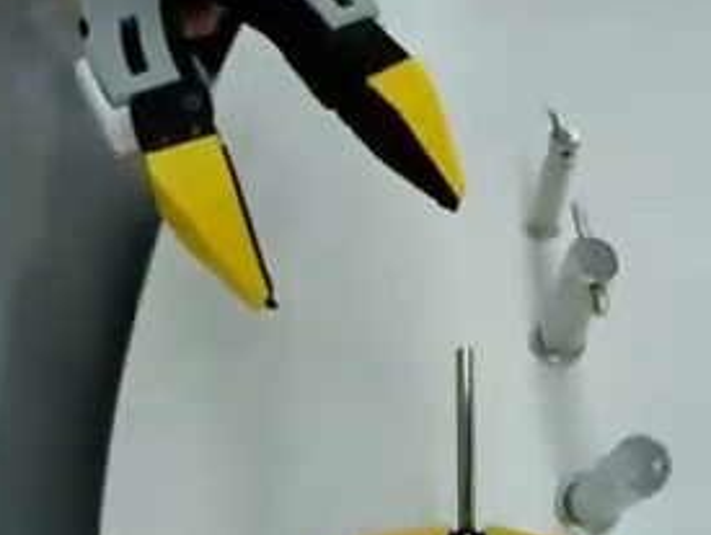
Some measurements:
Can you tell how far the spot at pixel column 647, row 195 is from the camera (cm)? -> 27.6
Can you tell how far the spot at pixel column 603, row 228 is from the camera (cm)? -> 26.5
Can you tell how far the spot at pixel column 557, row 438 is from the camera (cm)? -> 20.5
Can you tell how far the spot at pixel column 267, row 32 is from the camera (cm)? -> 18.2
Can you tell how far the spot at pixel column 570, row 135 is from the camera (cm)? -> 21.5
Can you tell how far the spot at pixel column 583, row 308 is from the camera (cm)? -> 18.7
